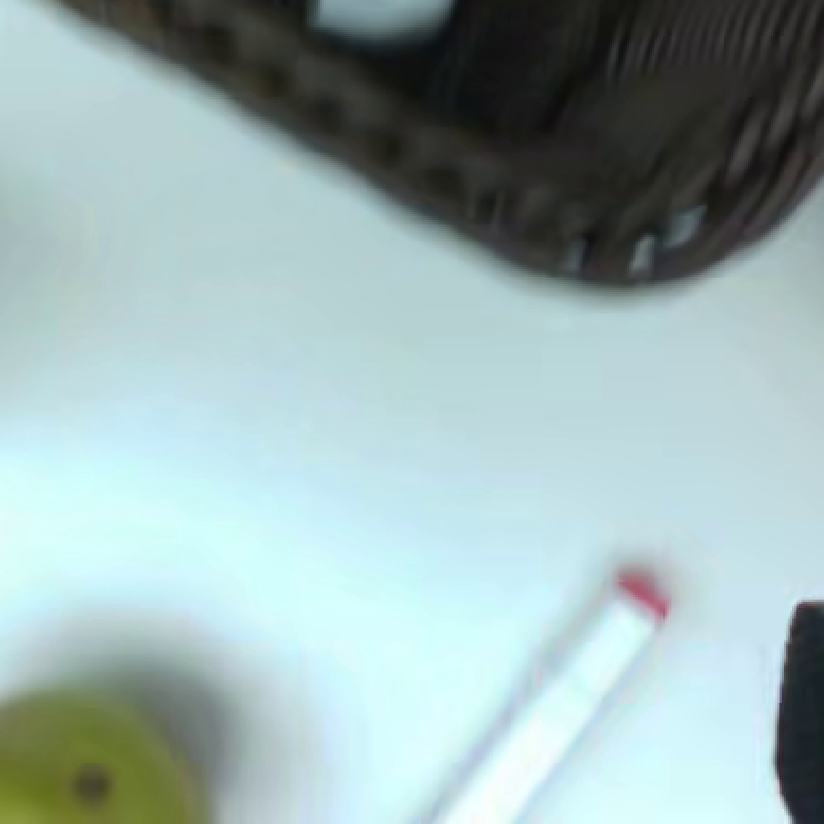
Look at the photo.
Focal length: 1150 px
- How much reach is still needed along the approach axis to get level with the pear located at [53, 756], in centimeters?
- about 9.4 cm
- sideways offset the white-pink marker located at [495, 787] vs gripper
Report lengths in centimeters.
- 4.6 cm to the right
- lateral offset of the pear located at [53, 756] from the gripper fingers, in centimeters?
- 5.2 cm to the left
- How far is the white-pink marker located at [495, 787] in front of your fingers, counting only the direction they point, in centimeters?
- about 11.3 cm
